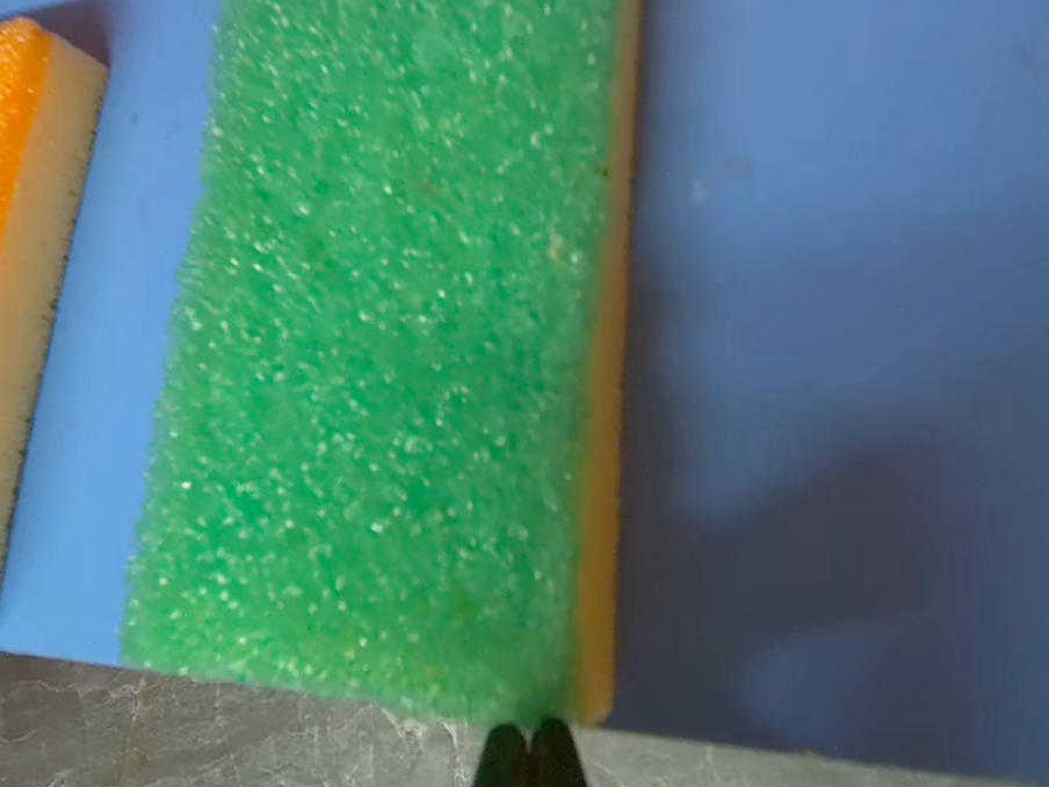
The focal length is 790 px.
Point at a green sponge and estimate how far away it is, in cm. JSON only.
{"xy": [392, 303], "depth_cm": 10.9}
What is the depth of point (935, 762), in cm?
9.3
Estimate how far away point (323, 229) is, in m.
0.117
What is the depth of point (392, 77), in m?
0.119
